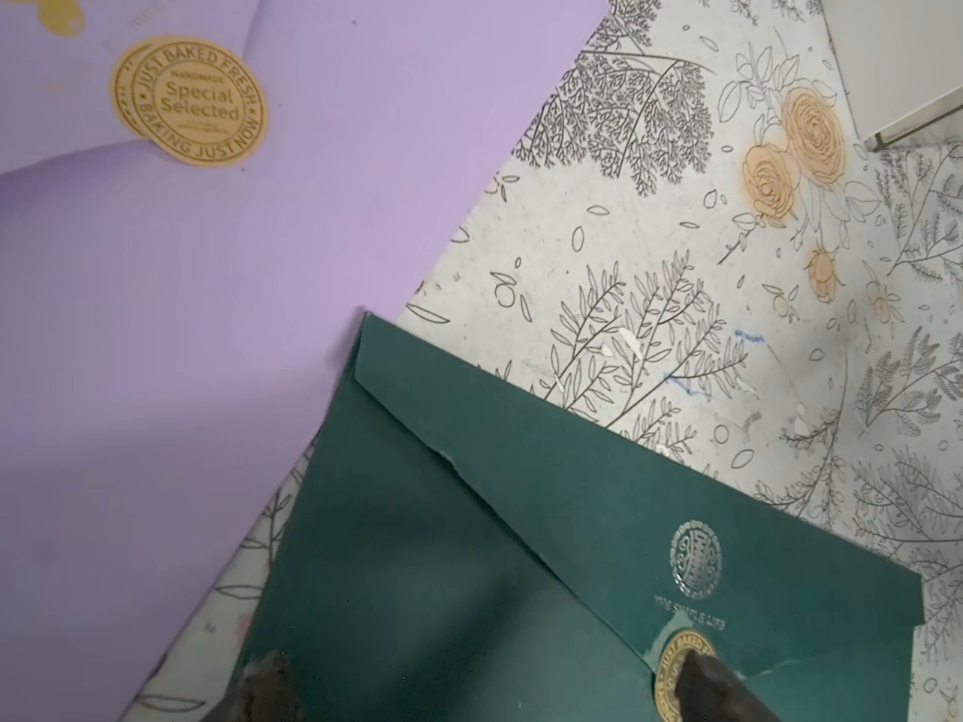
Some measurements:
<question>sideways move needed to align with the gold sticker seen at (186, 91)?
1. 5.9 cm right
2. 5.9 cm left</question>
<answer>2</answer>
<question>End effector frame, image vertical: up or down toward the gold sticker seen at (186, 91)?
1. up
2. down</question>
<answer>1</answer>
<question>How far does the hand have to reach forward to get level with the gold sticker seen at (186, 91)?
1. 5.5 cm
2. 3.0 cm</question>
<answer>1</answer>
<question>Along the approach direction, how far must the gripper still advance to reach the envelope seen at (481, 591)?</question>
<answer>2.1 cm.</answer>
